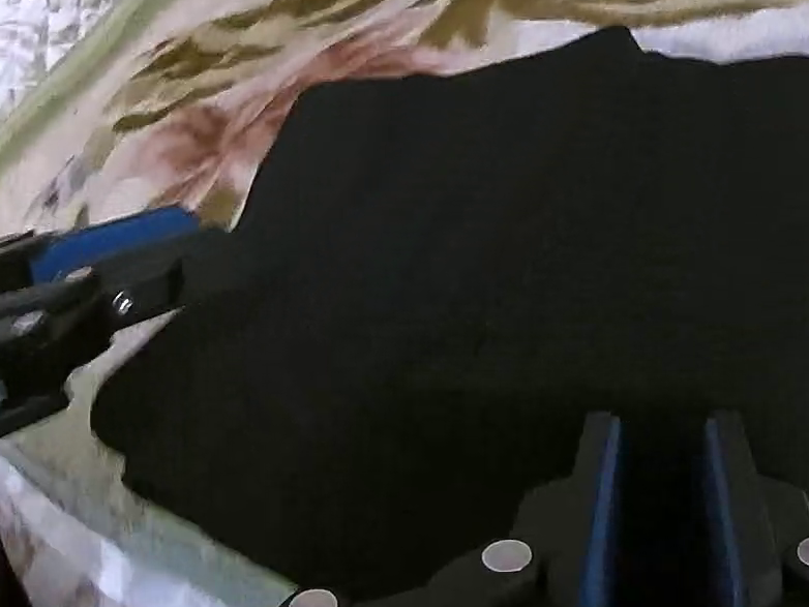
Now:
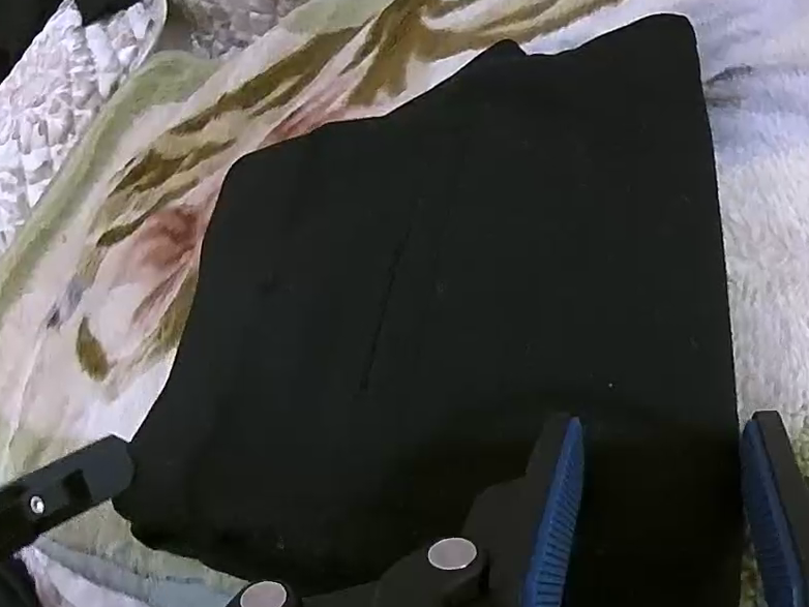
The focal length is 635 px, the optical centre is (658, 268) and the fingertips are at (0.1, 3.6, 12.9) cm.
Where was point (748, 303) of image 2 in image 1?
out of view
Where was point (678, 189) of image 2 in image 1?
out of view
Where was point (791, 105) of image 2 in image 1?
out of view
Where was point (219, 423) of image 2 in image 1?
[234, 366]
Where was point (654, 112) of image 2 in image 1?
[788, 157]
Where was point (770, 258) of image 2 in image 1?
out of view
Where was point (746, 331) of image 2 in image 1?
out of view
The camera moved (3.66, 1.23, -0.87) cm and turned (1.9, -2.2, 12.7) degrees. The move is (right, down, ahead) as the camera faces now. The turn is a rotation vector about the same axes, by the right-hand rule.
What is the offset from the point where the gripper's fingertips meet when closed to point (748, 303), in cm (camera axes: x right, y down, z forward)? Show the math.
Match in image 1: out of view, so can't triangulate
Estimated depth ~ 13.6 cm
Right of the camera = (x - centre x) * depth / focal length = (748 - 658) * 13.6 / 635 = 1.9 cm
Down from the camera = (y - centre y) * depth / focal length = (303 - 268) * 13.6 / 635 = 0.7 cm
Offset = (right, down, depth) - fingertips = (1.9, 0.7, 13.6) - (0.1, 3.6, 12.9) = (1.8, -2.9, 0.7) cm
Between the fingers? no
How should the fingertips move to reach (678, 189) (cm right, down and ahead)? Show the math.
Match in image 1: out of view, so can't triangulate
Estimated depth ~ 14.9 cm
Right of the camera = (x - centre x) * depth / focal length = (678 - 658) * 14.9 / 635 = 0.5 cm
Down from the camera = (y - centre y) * depth / focal length = (189 - 268) * 14.9 / 635 = -1.9 cm
Offset = (right, down, depth) - fingertips = (0.5, -1.9, 14.9) - (0.1, 3.6, 12.9) = (0.4, -5.5, 2.0) cm
Between the fingers? no
